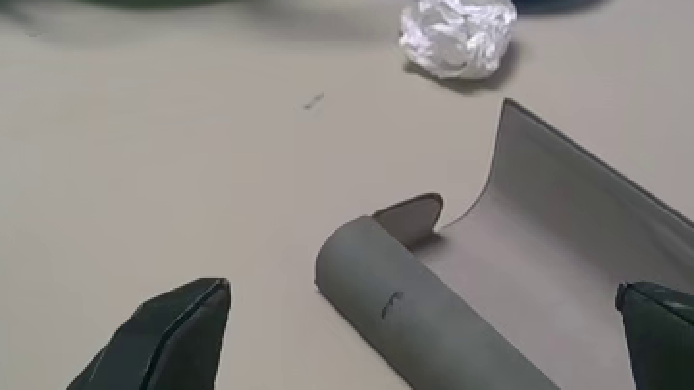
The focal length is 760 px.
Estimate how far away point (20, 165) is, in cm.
29.4
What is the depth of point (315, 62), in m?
0.375
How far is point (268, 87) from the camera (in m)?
0.354
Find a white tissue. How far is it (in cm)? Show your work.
Location: (455, 33)
Edges: (401, 15), (512, 20)
Apparent size = √((512 − 401)² + (20 − 15)²) = 111 px
Actual size ≈ 5.6 cm
Distance = focal length × actual size / apparent size = 760 × 5.6 / 111 = 38.3 cm
